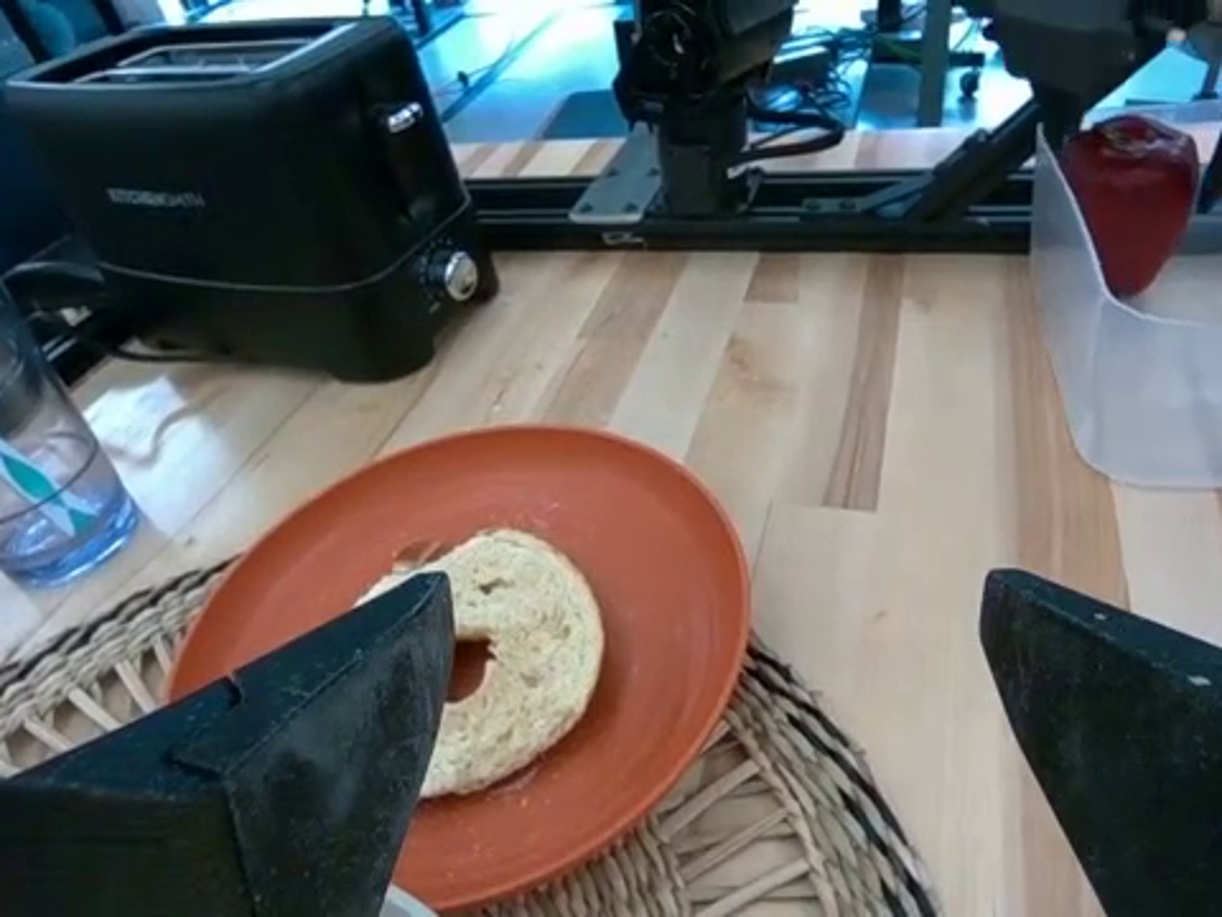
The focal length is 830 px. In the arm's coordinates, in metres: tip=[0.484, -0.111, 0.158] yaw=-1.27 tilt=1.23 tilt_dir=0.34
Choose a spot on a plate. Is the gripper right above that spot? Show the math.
Plate: at (571, 485)
Spot straight below the gripper: below the image
Offset right in the image ≈ -0.057 m
Offset up in the image ≈ 0.184 m
Image right, in the arm's axes = (cos(yaw), sin(yaw)) = (cos(-1.27), sin(-1.27)) = (0.296, -0.955)
Image up, in the arm's axes = (-sin(yaw), cos(yaw)) = (0.955, 0.296)
Move = offset right * image right + offset up * image up = -0.057 * (0.296, -0.955) + 0.184 * (0.955, 0.296) = (0.159, 0.109) m
Target = tip + move = (0.484, -0.111) + (0.159, 0.109) = (0.643, -0.002) m
Distance to move = sqrt(0.159^2 + 0.109^2) = 0.193 m
Lined up (within 0.02 m)? 0.193 >= 0.02, so no
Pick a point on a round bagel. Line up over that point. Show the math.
Round bagel: at (525, 602)
Spot straight below the gripper: below the image
Offset right in the image ≈ -0.067 m
Offset up in the image ≈ 0.118 m
Image right, in the arm's axes = (cos(yaw), sin(yaw)) = (cos(-1.27), sin(-1.27)) = (0.296, -0.955)
Image up, in the arm's axes = (-sin(yaw), cos(yaw)) = (0.955, 0.296)
Move = offset right * image right + offset up * image up = -0.067 * (0.296, -0.955) + 0.118 * (0.955, 0.296) = (0.093, 0.099) m
Target = tip + move = (0.484, -0.111) + (0.093, 0.099) = (0.577, -0.012) m
Distance to move = sqrt(0.093^2 + 0.099^2) = 0.136 m
Lined up already (within 0.02 m)? 0.136 >= 0.02, so no
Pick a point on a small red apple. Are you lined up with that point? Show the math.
Small red apple: at (1131, 166)
Spot straight below the gripper: below the image
Offset right in the image ≈ 0.202 m
Offset up in the image ≈ 0.301 m
Image right, in the arm's axes = (cos(yaw), sin(yaw)) = (cos(-1.27), sin(-1.27)) = (0.296, -0.955)
Image up, in the arm's axes = (-sin(yaw), cos(yaw)) = (0.955, 0.296)
Move = offset right * image right + offset up * image up = 0.202 * (0.296, -0.955) + 0.301 * (0.955, 0.296) = (0.347, -0.104) m
Target = tip + move = (0.484, -0.111) + (0.347, -0.104) = (0.831, -0.215) m
Distance to move = sqrt(0.347^2 + (-0.104)^2) = 0.362 m
Lined up (within 0.02 m)? 0.362 >= 0.02, so no
